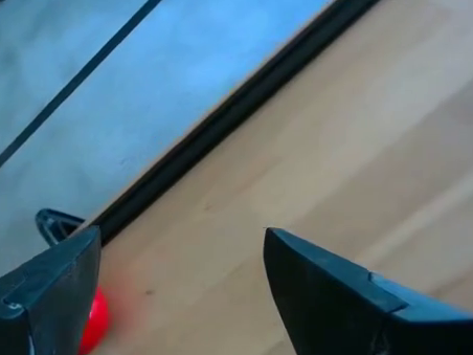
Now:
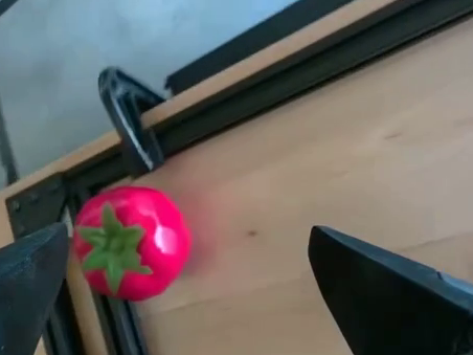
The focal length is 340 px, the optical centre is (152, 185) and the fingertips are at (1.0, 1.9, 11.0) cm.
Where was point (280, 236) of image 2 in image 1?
[168, 289]
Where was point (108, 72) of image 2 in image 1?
[41, 212]
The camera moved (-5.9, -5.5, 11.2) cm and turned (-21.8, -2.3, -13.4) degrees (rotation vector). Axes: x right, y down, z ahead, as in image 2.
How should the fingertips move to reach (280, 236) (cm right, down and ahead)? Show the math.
Same point in image 1: (168, 289)
Lens distortion: small
Corrected for the turn = (168, 289) rotated by (21.8, 2.3, 13.4) degrees = (172, 160)
Disparity in x = 172 - 280 = -108 px
Pixels from centre = 172 - 152 = 20 px
Depth = (focal length * move right - pixels from centre * move ahead) / disparity = (340 * (-5.9) - 20 * 11.2) / (-108) = (-2006 - 224) / (-108) = -2230 / (-108) = 20.6 cm
Right of the camera = (x - centre x) * depth / focal length = (280 - 152) * 20.6 / 340 = 7.8 cm
Down from the camera = (y - centre y) * depth / focal length = (236 - 185) * 20.6 / 340 = 3.1 cm
From the fingertips = (right, down, depth) - fingertips = (7.8, 3.1, 20.6) - (1.0, 1.9, 11.0) = (6.8, 1.2, 9.6) cm
Is that point where the fingertips would close? no
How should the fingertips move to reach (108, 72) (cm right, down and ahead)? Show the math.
Same point in image 1: (41, 212)
Lens distortion: small
Corrected for the turn = (41, 212) rotated by (21.8, 2.3, 13.4) degrees = (62, 54)
Disparity in x = 62 - 108 = -46 px
Pixels from centre = 62 - 152 = -90 px
Depth = (focal length * move right - pixels from centre * move ahead) / disparity = (340 * (-5.9) - (-90) * 11.2) / (-46) = (-2006 - (-1008)) / (-46) = -998 / (-46) = 21.7 cm
Right of the camera = (x - centre x) * depth / focal length = (108 - 152) * 21.7 / 340 = -2.8 cm
Down from the camera = (y - centre y) * depth / focal length = (72 - 185) * 21.7 / 340 = -7.2 cm
From the fingertips = (right, down, depth) - fingertips = (-2.8, -7.2, 21.7) - (1.0, 1.9, 11.0) = (-3.8, -9.1, 10.7) cm
Is that point where the fingertips would close? no
